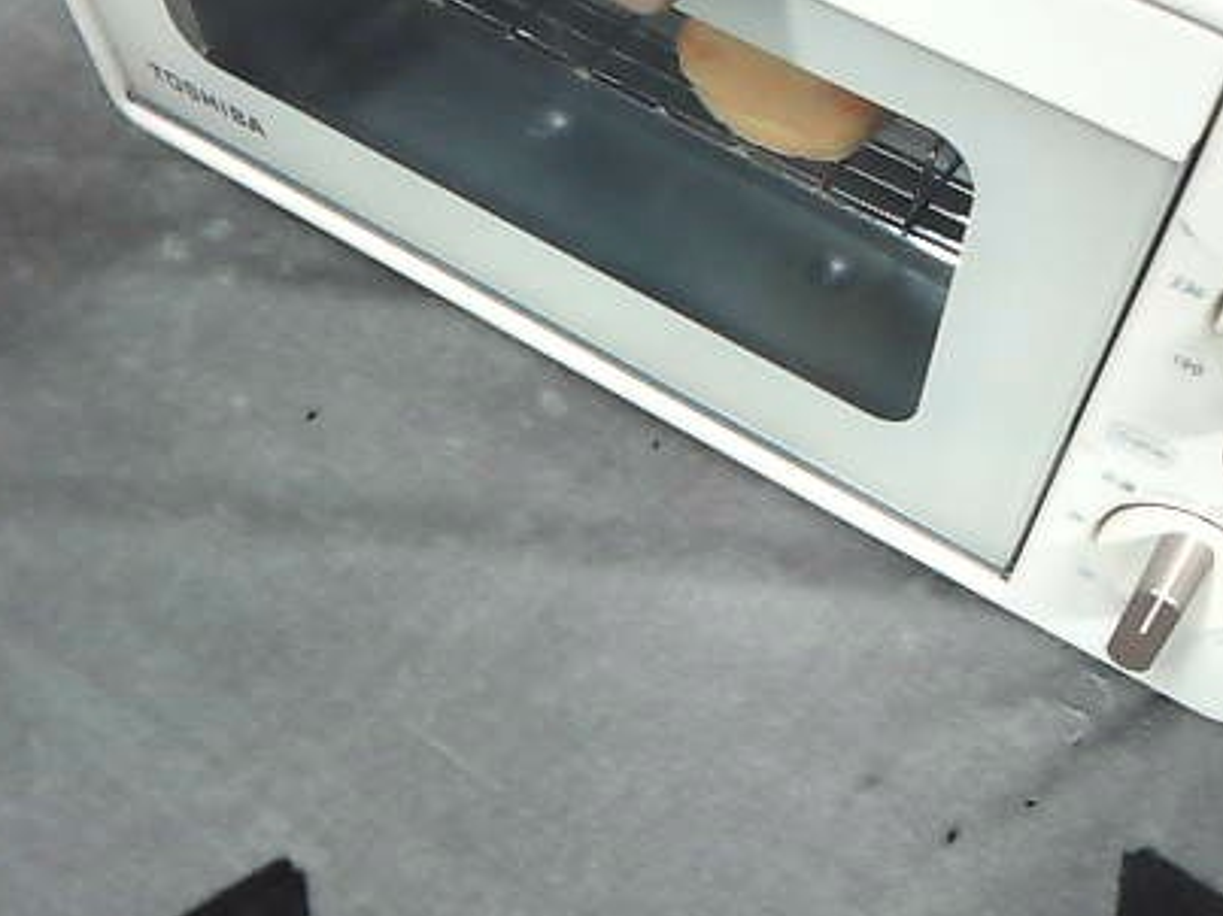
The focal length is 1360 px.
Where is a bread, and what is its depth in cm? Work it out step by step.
Pixel: (766, 98)
Edge pixels: (680, 59), (861, 145)
Size in the image = sqrt((861 - 680)^2 + (145 - 59)^2) = 200 px
Actual size ≈ 4.3 cm
Depth = focal length * actual size / size in the image = 1360 * 4.3 / 200 = 29.2 cm
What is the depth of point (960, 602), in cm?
37.5
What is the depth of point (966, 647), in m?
0.368
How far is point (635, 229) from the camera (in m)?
0.412
